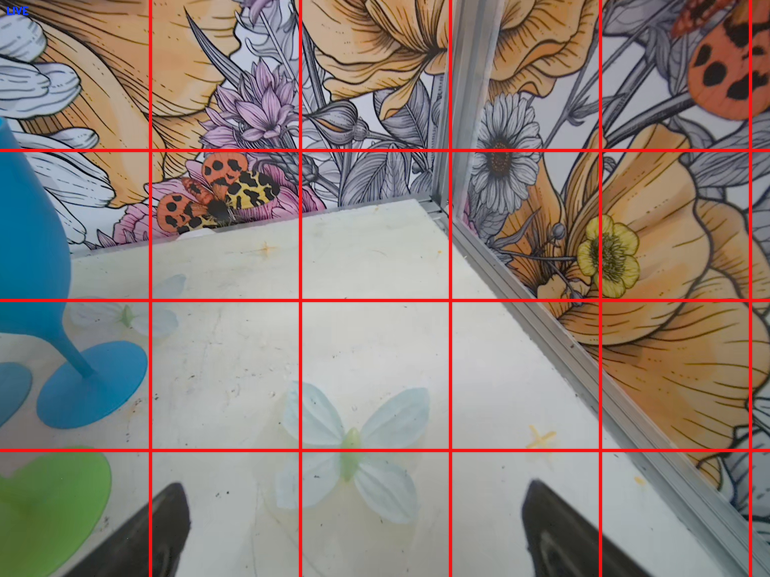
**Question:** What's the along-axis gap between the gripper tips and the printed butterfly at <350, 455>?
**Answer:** 3.6 inches

